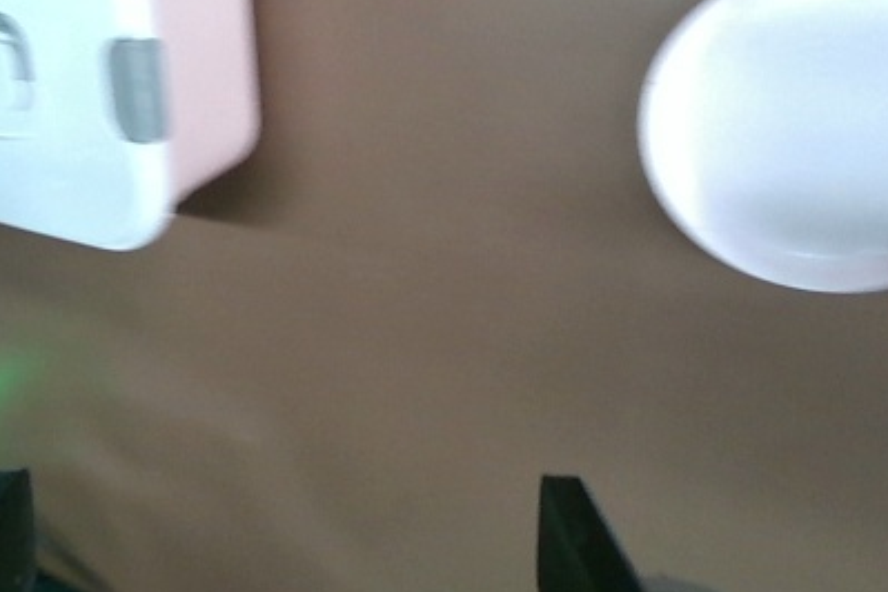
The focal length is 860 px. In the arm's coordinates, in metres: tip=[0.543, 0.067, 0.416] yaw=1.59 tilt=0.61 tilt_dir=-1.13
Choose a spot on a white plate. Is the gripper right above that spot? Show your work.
White plate: pixel (844, 121)
Where the gripper would land: (717, 71)
Error right in the picture ~ 0.069 m
Error up in the picture ~ -0.019 m
Picture right, in the arm's axes = (cos(yaw), sin(yaw)) = (cos(1.59), sin(1.59)) = (-0.019, 1.000)
Picture up, in the arm's axes = (-sin(yaw), cos(yaw)) = (-1.000, -0.019)
Move = error right * picture right + error up * picture up = 0.069 * (-0.019, 1.000) + (-0.019) * (-1.000, -0.019) = (0.018, 0.069) m
Target = tip + move = (0.543, 0.067) + (0.018, 0.069) = (0.561, 0.136) m
Distance to move = sqrt(0.018**2 + 0.069**2) = 0.071 m
Lined up (within 0.02 m)? 0.071 >= 0.02, so no
